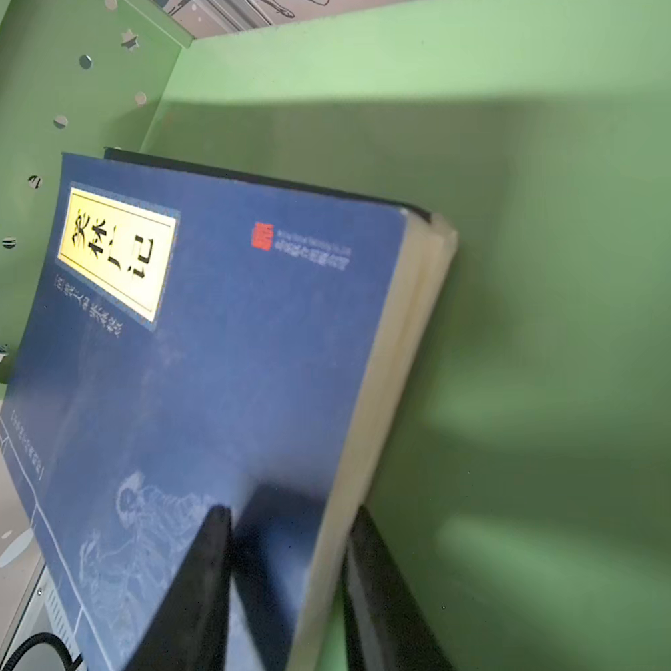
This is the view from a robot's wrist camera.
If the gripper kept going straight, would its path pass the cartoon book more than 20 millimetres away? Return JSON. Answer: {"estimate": true}
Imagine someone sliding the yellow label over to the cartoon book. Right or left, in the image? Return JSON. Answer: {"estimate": "right"}
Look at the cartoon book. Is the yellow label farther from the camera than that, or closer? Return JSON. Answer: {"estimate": "farther"}
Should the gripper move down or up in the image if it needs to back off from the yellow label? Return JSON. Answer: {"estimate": "down"}
